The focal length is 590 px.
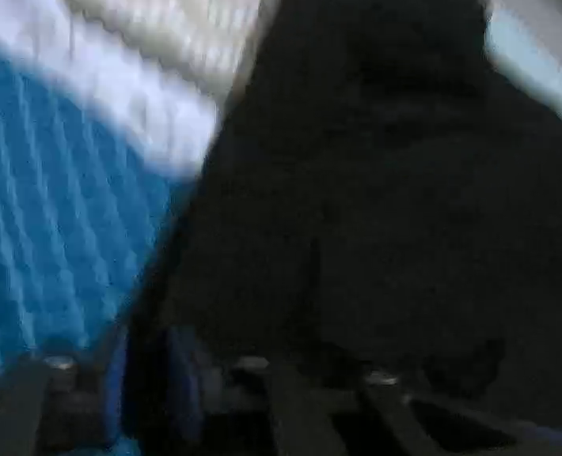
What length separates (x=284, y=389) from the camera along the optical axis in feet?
0.30

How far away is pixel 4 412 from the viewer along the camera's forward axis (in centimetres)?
7.6

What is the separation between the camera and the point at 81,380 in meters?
0.10

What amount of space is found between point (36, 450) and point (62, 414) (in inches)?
0.70

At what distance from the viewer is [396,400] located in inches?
3.60

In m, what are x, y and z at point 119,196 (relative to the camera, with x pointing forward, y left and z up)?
(0.208, 0.058, 0.011)

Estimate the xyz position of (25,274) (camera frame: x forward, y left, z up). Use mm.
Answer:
(177, 81, -16)

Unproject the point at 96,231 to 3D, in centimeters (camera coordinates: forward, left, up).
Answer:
(19.7, 6.4, -0.2)

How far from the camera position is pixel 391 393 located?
9.3 cm

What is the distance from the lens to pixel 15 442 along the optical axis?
69 mm

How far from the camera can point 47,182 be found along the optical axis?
7.54 inches

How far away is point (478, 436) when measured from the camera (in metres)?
0.09

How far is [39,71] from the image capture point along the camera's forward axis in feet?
0.66

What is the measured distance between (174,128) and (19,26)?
2.90 inches
